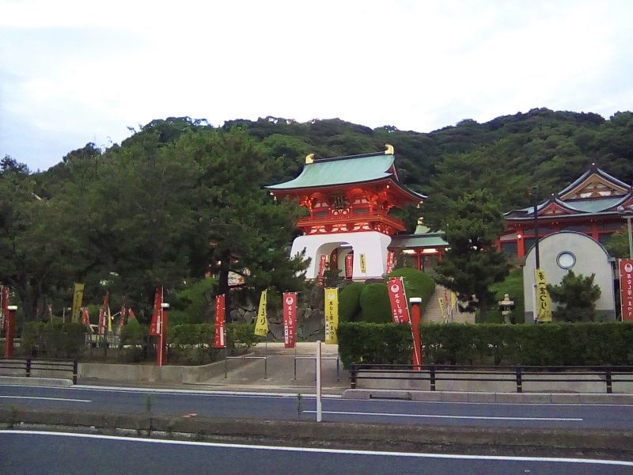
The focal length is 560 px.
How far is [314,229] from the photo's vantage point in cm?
4141

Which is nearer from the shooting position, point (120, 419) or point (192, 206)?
point (120, 419)

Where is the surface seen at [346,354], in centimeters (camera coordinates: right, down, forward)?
(95, 372, 1786)

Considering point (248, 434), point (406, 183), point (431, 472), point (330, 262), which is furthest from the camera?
point (406, 183)

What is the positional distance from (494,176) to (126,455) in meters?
45.5

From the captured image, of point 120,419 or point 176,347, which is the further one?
point 176,347

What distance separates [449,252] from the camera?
22.9m

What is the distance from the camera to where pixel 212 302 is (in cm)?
3356

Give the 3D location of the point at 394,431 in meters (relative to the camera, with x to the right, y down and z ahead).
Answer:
(1.01, 2.51, 7.23)

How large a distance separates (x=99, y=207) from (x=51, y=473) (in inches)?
572

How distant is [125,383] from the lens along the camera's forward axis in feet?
60.2

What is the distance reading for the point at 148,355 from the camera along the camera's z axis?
20.8m

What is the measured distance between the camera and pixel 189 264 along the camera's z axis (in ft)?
74.1

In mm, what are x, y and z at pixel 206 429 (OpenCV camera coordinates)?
(-1539, 2674, 7801)

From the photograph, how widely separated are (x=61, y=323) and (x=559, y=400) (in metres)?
17.9

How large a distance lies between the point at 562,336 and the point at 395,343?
16.2 ft

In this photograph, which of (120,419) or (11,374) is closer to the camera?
(120,419)

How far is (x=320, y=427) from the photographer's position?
294 inches

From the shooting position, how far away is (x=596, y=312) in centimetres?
2194

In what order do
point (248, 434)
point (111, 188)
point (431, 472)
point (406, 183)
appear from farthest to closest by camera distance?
point (406, 183), point (111, 188), point (248, 434), point (431, 472)

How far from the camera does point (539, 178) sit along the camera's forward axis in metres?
57.4

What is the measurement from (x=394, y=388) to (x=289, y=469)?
404 inches

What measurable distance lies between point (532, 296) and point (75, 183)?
1930 centimetres
